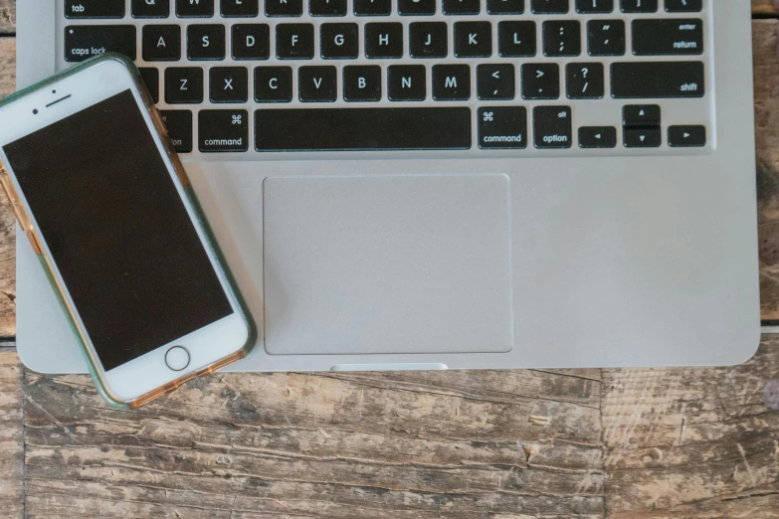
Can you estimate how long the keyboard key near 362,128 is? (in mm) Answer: approximately 92 millimeters
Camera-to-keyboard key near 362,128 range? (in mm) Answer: approximately 331 millimeters
